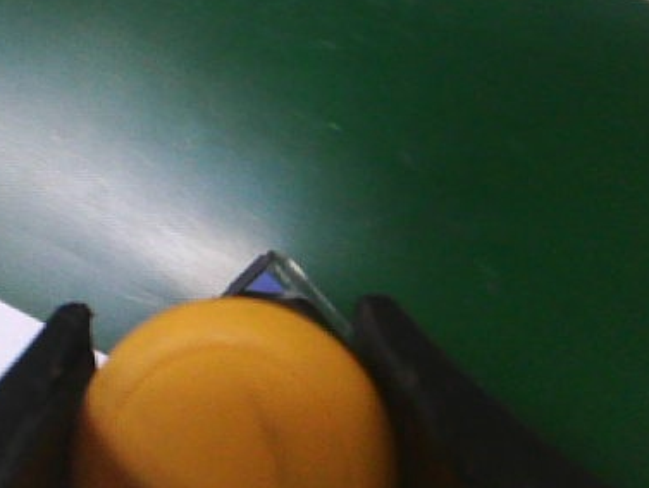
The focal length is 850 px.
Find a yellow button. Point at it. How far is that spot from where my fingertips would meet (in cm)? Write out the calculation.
Where the fingertips would meet: at (242, 369), depth ≈ 11.7 cm
Yellow button: at (241, 437), depth ≈ 9.3 cm
Forward = object depth - fingertip depth = 9.3 - 11.7 = -2.4 cm
Right of the fingertips ≈ -0.1 cm
Down from the fingertips ≈ 0.1 cm
Distance = √(forward² + right² + down²) = √((-2.4)² + (-0.1)² + 0.1²) = 2.4 cm
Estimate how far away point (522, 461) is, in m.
0.075
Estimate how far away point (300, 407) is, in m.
0.095
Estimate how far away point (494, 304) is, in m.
0.215
